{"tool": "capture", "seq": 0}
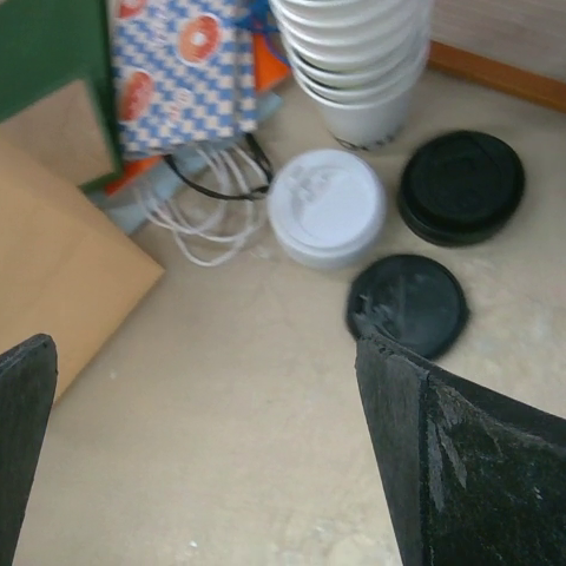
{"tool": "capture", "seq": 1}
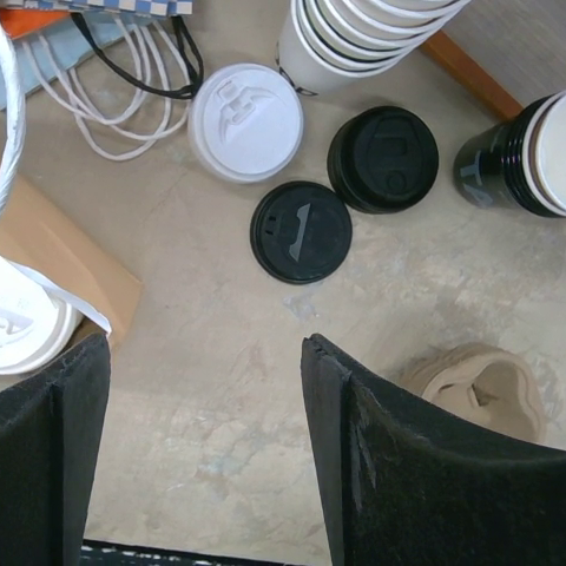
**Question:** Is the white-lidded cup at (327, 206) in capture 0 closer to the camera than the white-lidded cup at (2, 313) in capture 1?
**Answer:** no

